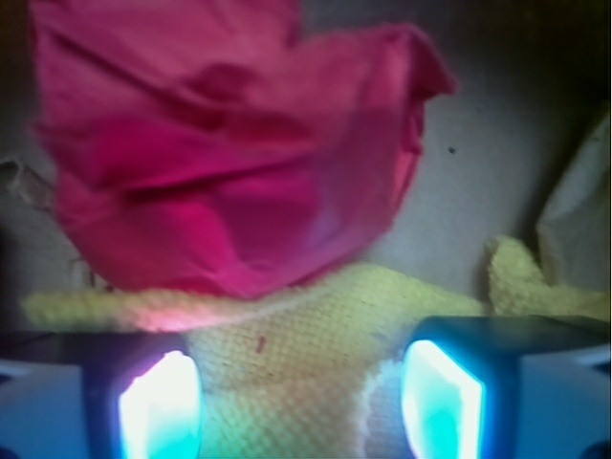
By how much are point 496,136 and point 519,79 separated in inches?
0.64

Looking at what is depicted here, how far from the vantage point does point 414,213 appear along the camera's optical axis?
0.228 feet

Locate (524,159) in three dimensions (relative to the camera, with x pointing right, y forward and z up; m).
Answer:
(0.054, 0.069, 0.017)

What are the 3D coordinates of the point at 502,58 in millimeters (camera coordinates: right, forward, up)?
(50, 69, 41)

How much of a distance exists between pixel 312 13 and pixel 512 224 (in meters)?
0.06

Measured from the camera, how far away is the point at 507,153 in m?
0.07

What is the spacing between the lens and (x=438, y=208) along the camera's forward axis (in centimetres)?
6.8

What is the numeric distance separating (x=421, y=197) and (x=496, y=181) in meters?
0.02

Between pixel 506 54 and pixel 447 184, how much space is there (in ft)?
0.12

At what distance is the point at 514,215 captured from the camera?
69mm

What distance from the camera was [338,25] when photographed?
64 mm

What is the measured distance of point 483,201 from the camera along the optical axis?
0.07 meters

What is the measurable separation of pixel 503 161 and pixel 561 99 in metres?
0.03

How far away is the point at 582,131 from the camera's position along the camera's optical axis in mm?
71

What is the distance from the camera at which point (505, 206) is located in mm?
69

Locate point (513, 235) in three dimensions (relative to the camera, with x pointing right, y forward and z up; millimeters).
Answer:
(53, 71, -1)

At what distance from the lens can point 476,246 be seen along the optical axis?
73mm

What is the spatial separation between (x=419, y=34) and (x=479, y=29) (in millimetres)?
16
